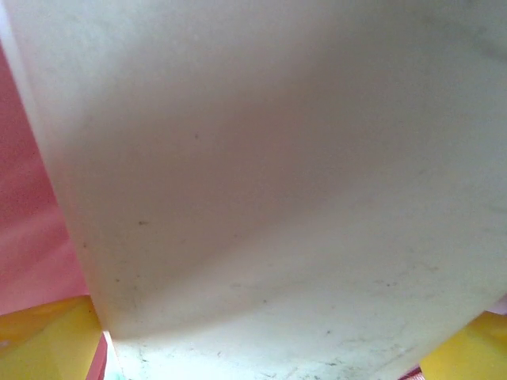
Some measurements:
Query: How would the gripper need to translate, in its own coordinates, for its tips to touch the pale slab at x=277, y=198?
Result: right by 0.5 cm, up by 4.1 cm, back by 0.7 cm
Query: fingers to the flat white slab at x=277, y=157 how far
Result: roughly 5.1 cm
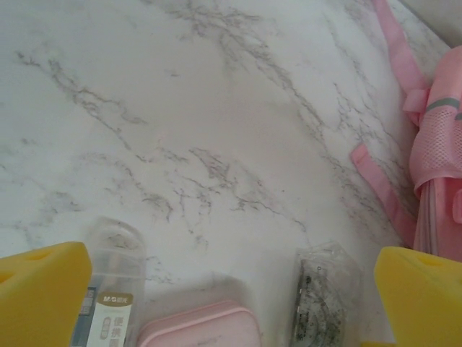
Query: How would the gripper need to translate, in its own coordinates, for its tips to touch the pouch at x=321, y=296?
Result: right by 8.4 cm, down by 15.8 cm, forward by 10.7 cm
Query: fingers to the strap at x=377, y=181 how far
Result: roughly 27.5 cm
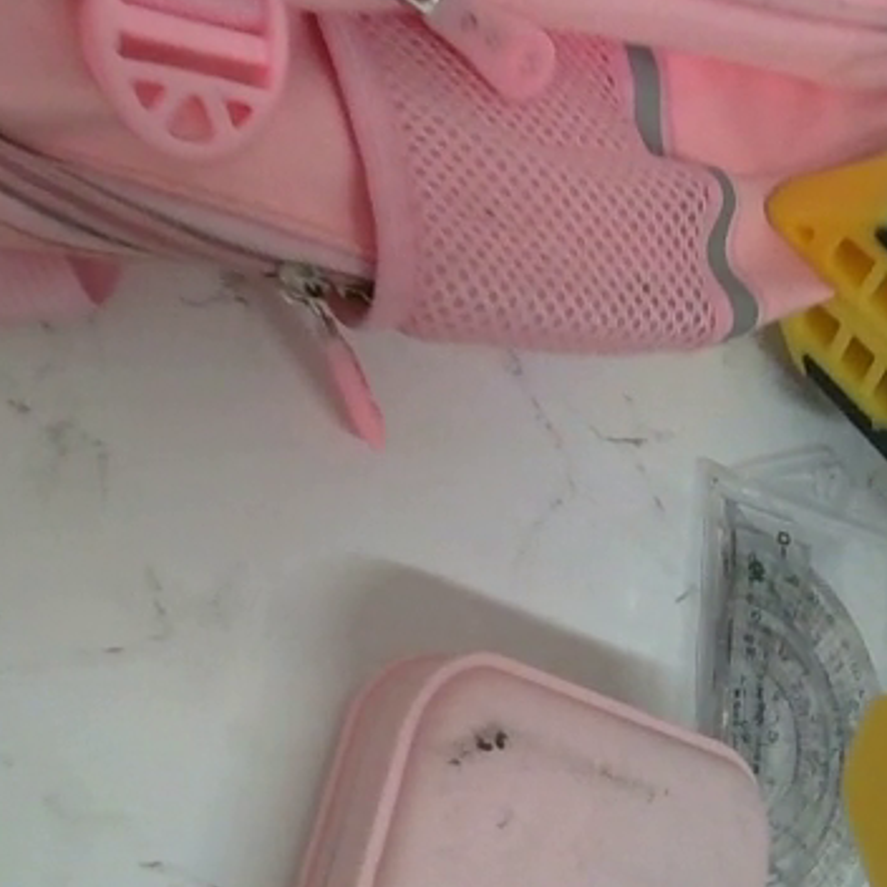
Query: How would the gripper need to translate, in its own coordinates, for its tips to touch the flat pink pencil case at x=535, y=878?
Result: right by 3.2 cm, down by 7.8 cm, forward by 4.3 cm
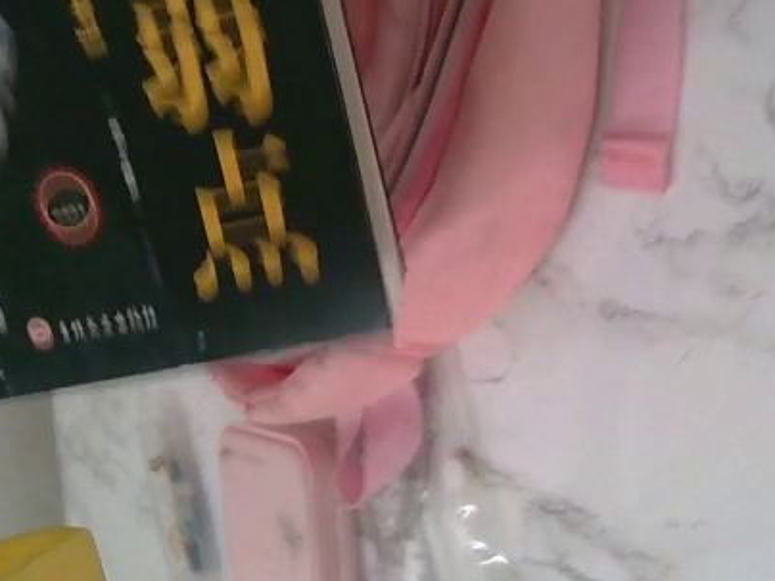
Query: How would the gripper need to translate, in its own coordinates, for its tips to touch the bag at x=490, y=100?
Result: right by 0.4 cm, up by 2.2 cm, forward by 15.4 cm
